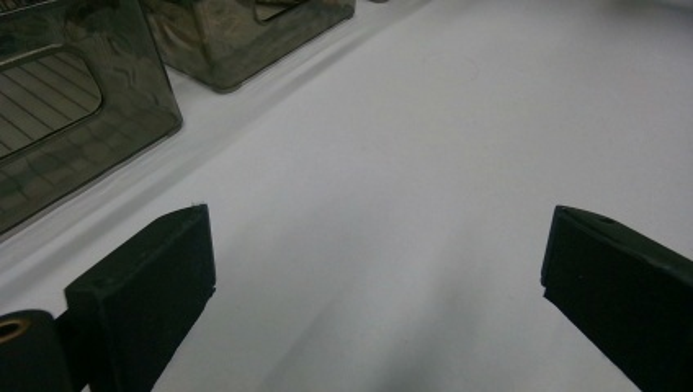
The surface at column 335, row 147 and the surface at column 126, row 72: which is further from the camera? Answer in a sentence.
The surface at column 335, row 147 is the more distant one.
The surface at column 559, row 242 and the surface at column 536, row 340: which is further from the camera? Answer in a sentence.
The surface at column 536, row 340 is the more distant one.
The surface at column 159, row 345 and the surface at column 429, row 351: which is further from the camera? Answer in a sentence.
The surface at column 429, row 351 is the more distant one.
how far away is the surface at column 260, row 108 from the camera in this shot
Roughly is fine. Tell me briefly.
9 inches or so.
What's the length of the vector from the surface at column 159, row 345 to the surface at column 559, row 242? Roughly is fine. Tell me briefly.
Straight line: 4 inches.
